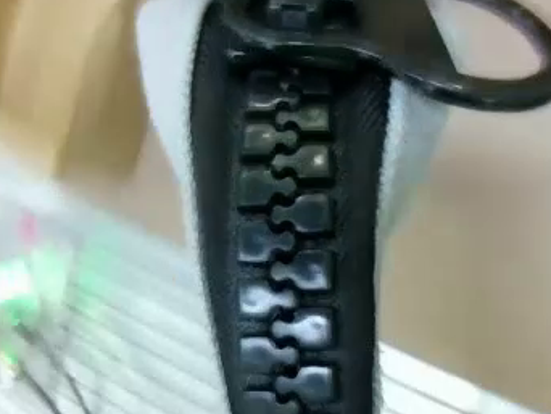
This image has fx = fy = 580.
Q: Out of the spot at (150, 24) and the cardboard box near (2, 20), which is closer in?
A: the spot at (150, 24)
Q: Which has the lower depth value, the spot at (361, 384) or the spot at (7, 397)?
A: the spot at (361, 384)
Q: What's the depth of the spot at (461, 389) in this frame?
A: 20 inches
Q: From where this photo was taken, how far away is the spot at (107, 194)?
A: 18 inches
